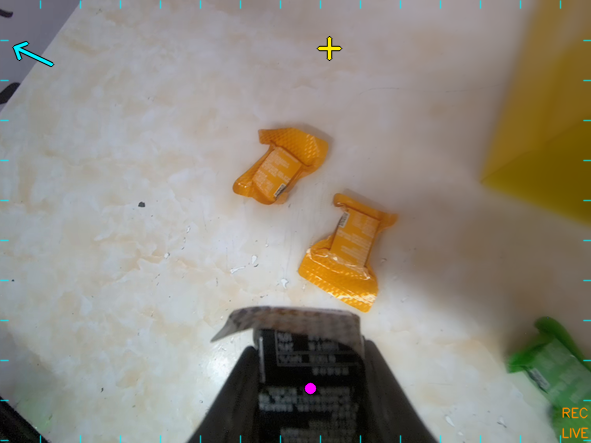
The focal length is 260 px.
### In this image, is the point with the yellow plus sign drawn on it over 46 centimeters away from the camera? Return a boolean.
false

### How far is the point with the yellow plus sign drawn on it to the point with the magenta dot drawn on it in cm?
approx. 30.6 centimeters

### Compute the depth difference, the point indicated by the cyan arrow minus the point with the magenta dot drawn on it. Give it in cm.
approx. 29.0 centimeters

